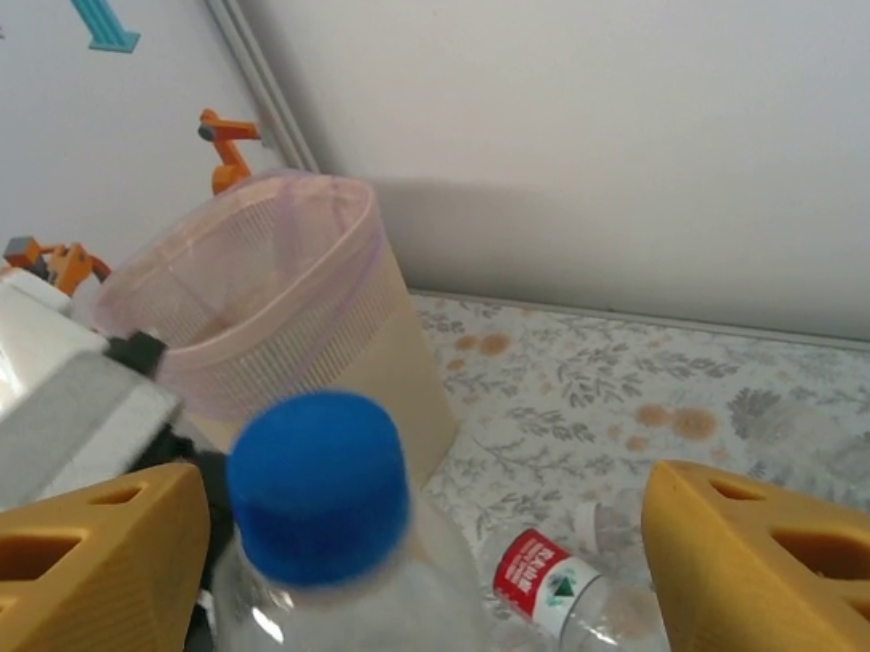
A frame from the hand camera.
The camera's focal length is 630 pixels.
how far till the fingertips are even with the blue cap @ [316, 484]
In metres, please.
0.005 metres
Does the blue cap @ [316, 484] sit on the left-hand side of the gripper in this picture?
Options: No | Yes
Yes
